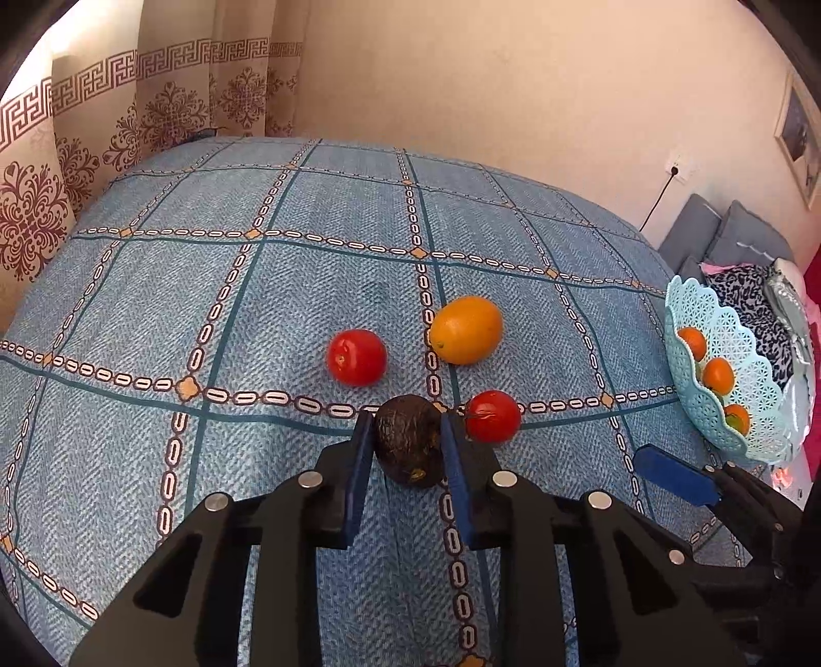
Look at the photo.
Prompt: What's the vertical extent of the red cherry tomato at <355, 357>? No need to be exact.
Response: ~20mm.

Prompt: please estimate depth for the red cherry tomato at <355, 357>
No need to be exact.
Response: ~142mm.

